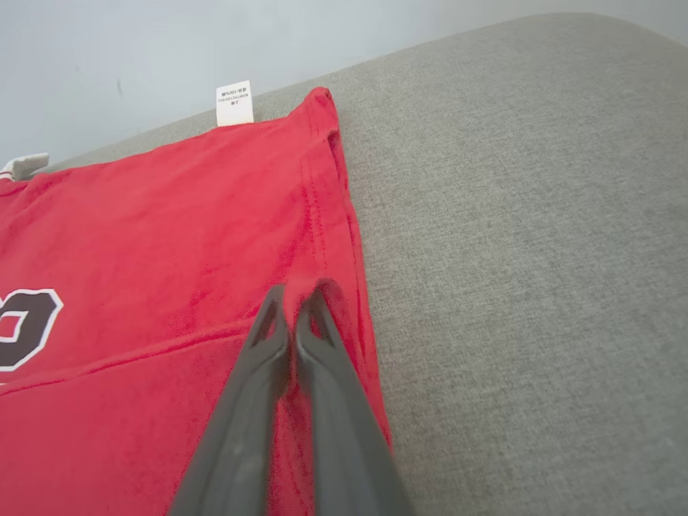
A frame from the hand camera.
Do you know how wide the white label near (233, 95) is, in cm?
Roughly 2.5 centimeters.
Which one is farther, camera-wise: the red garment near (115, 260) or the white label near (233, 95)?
The white label.
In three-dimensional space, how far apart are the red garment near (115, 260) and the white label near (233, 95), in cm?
Roughly 14.1 centimeters.
